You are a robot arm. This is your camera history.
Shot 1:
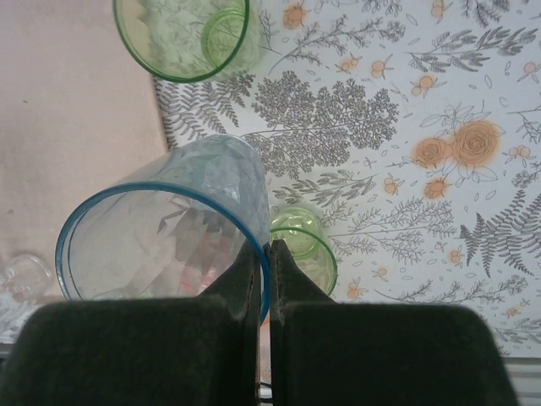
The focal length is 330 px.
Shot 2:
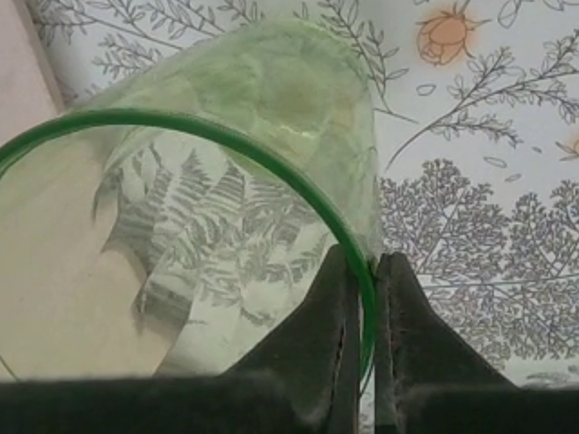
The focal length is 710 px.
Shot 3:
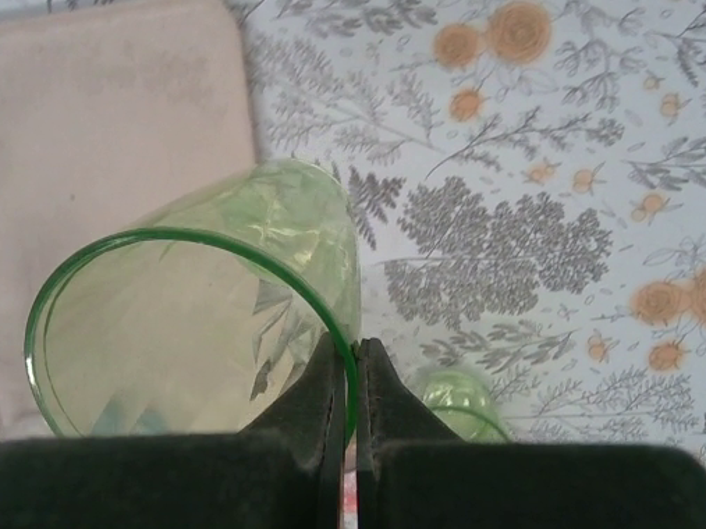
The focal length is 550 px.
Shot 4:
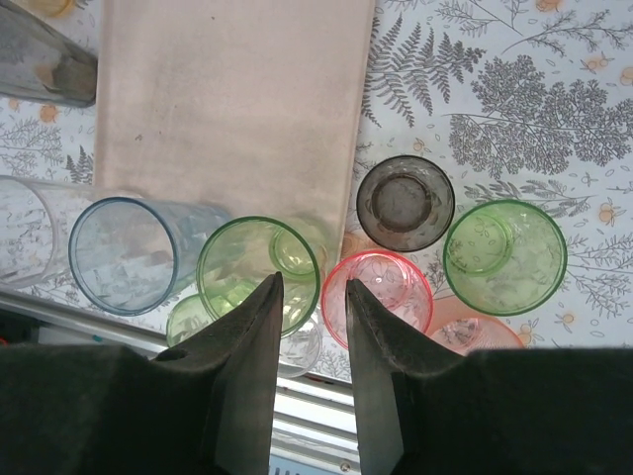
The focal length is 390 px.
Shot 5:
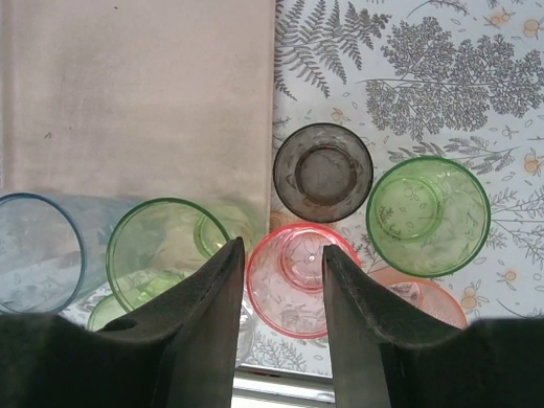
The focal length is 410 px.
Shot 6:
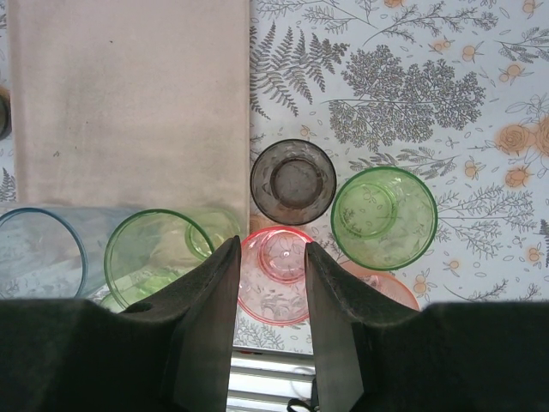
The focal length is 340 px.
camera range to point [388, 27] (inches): 13.5
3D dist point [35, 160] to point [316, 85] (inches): 13.0
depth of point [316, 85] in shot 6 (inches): 13.9
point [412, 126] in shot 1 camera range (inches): 12.9
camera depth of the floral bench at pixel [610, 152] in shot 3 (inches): 14.1
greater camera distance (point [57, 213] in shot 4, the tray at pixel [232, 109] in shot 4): tray at pixel [232, 109] in shot 4
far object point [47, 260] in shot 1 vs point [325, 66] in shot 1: point [47, 260] in shot 1
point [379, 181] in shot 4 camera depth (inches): 14.3
